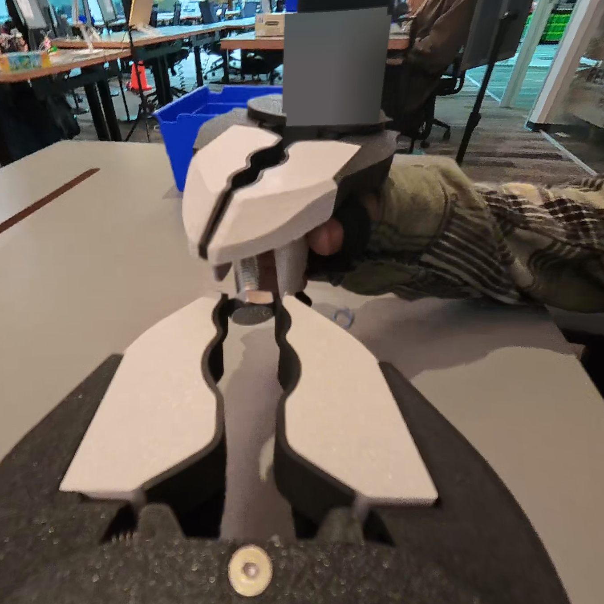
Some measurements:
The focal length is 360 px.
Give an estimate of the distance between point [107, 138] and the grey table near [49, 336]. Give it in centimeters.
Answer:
about 337.8 centimeters
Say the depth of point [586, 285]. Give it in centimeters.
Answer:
about 29.2 centimeters
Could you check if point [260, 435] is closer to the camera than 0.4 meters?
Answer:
yep
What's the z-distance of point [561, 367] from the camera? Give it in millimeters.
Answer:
about 284 millimeters
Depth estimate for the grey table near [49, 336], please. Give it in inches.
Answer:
about 10.5 inches
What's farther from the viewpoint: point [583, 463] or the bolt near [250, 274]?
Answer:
point [583, 463]
